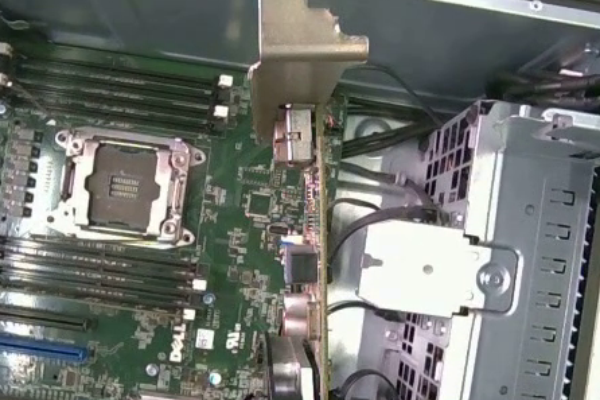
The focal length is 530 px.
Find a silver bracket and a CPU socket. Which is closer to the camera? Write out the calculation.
Silver bracket: at (420, 268), depth ≈ 28.7 cm
CPU socket: at (124, 178), depth ≈ 35.9 cm
Depths: 28.7 < 35.9
Closer: silver bracket
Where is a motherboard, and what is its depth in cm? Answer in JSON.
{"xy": [105, 239], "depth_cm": 35.9}
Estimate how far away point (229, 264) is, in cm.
36.4
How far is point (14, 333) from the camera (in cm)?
35.9
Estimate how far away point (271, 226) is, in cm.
35.9
